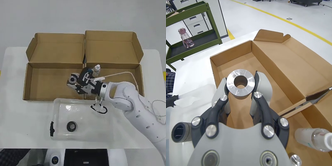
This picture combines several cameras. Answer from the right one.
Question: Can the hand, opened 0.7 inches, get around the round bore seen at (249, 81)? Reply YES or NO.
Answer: NO

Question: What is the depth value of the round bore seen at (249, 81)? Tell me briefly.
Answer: It's 4.3 inches away.

